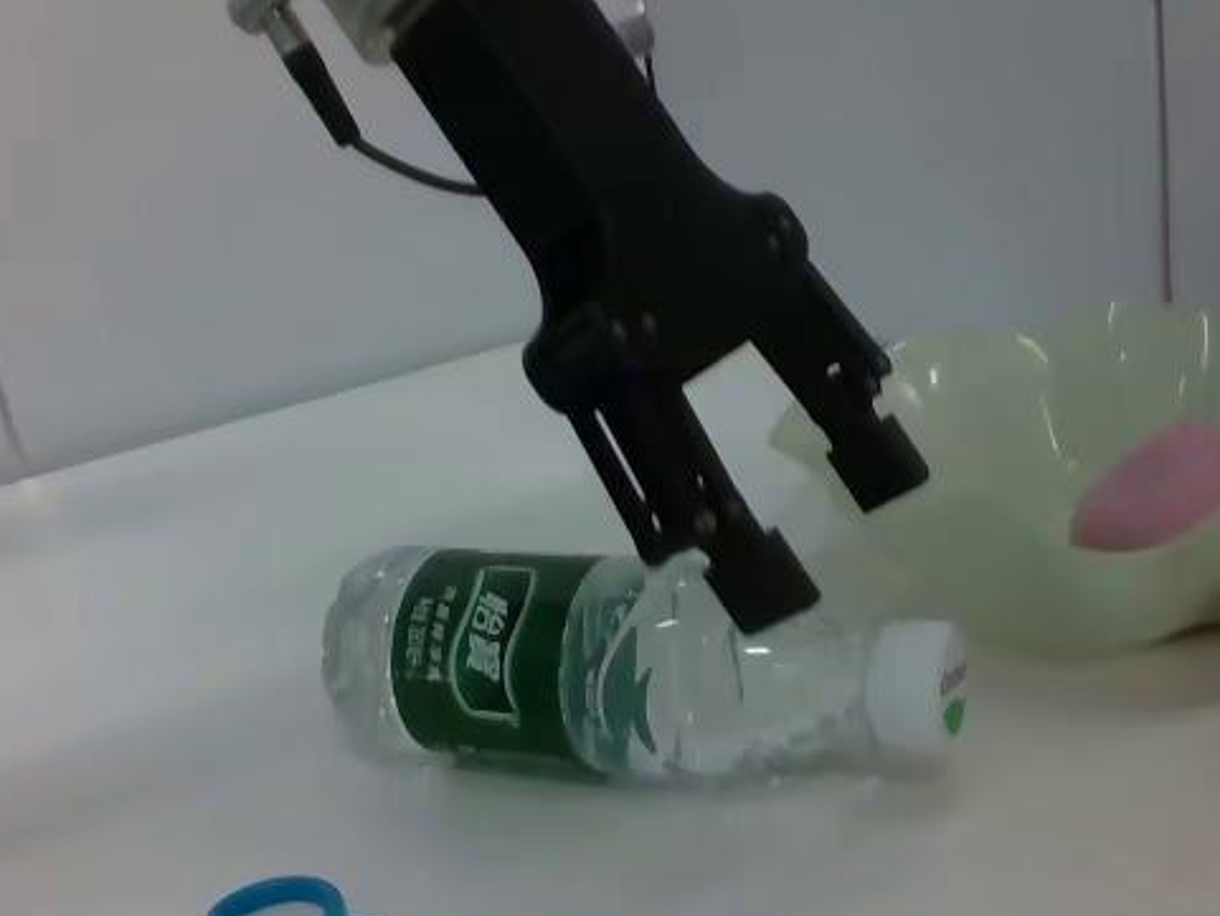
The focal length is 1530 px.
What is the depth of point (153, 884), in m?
0.417
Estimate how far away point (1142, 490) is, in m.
0.451
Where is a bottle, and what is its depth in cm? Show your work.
Pixel: (584, 663)
Edges: (324, 656), (966, 682)
Size in the image = √((966 - 324)² + (682 - 656)²) = 643 px
True size ≈ 18.1 cm
Distance = focal length × true size / size in the image = 1530 × 18.1 / 643 = 43.1 cm
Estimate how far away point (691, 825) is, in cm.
40.2
